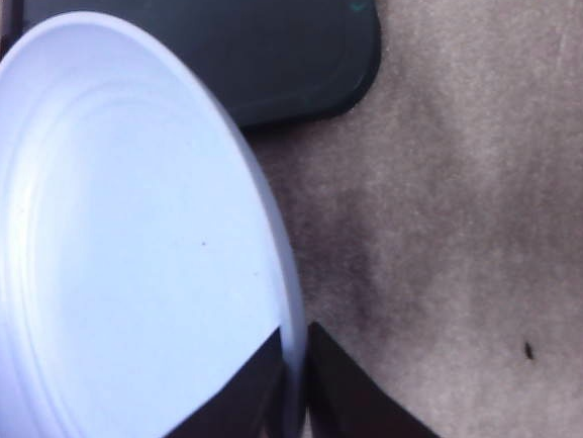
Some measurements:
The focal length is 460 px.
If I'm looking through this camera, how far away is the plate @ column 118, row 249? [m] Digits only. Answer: 0.182
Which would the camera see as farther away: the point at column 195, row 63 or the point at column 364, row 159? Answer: point at column 195, row 63
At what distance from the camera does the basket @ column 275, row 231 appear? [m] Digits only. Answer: not in the image
